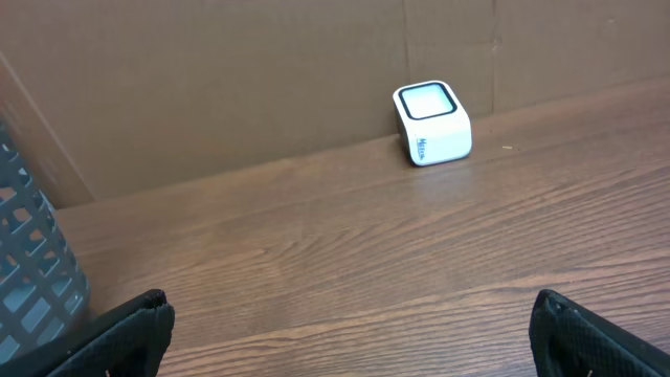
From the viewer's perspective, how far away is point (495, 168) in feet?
1.491

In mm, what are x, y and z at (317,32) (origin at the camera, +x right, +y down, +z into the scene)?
(-31, -252, 544)

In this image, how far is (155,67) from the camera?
1.861 feet

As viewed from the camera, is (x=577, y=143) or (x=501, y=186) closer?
(x=501, y=186)

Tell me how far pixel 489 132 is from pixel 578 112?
14.9 centimetres

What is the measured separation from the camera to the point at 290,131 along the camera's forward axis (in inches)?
24.69

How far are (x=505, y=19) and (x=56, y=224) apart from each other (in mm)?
659

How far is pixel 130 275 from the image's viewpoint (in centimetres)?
41.3

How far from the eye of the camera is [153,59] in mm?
560

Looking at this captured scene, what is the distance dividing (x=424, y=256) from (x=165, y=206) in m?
0.430

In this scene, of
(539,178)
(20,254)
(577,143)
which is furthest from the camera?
(577,143)

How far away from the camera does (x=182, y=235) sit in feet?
1.546

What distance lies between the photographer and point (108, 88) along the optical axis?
58.5 centimetres

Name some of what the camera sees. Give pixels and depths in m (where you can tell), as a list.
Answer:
- brown cardboard wall (262,73): 0.575 m
- grey mesh basket (31,272)

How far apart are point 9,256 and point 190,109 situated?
0.401 m

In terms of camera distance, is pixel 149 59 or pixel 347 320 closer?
pixel 347 320

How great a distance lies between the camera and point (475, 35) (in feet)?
1.818

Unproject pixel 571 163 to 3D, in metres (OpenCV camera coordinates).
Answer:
(0.298, -0.033, 0.428)
